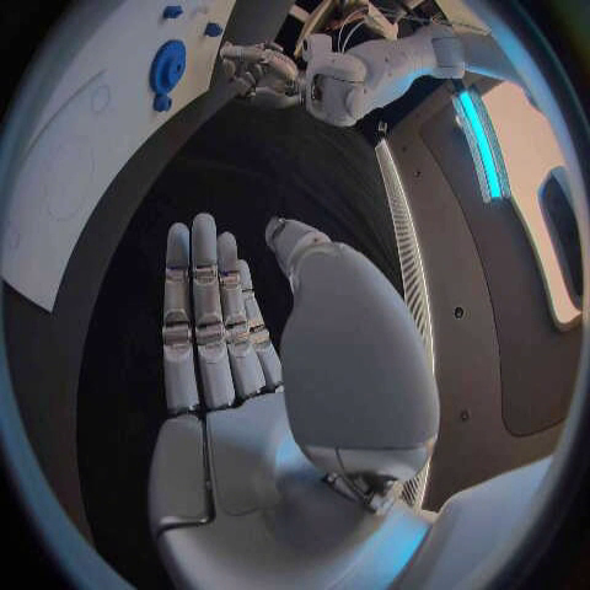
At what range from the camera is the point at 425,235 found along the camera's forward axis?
1.13m

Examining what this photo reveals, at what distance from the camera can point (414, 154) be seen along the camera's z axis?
1.36 meters

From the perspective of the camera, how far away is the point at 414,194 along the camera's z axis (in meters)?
1.30

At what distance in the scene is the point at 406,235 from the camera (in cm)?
123.6

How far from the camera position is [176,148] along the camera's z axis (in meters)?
0.24
